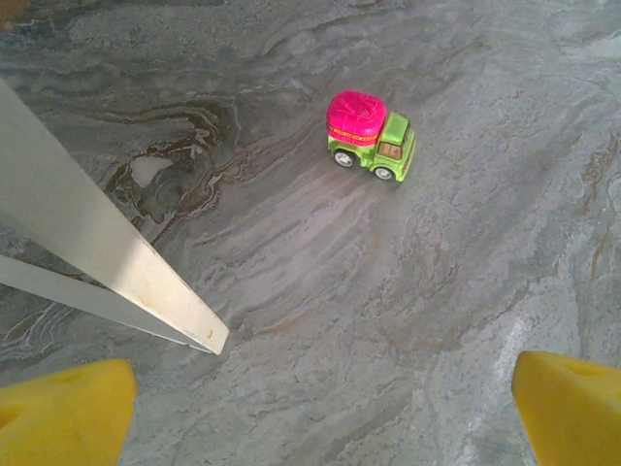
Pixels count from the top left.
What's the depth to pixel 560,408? 7.7 centimeters or so.
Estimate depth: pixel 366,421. Depth: 16.4 centimeters.
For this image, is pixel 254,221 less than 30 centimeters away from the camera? Yes.
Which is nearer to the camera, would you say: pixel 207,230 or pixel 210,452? Pixel 210,452 is nearer.
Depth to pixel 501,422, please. Pixel 501,422 sits about 16.9 centimeters away.
